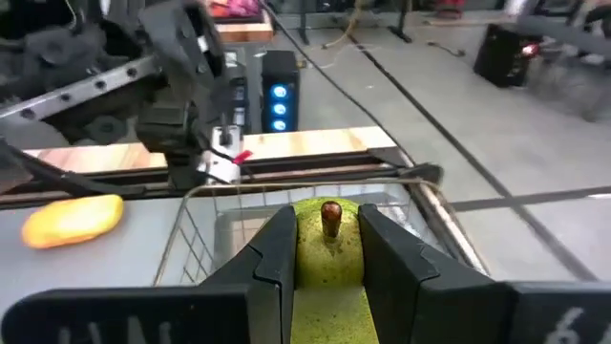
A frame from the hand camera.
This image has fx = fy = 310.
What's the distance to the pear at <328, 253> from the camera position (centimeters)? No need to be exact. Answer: Roughly 10 centimeters
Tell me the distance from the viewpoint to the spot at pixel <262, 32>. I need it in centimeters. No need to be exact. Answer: Roughly 127 centimeters
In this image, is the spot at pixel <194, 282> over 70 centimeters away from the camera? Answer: No
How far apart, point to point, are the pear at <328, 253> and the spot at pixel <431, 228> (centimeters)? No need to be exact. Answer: Roughly 40 centimeters
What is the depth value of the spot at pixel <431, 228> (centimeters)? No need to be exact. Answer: Roughly 45 centimeters
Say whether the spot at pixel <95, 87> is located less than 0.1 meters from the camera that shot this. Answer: No
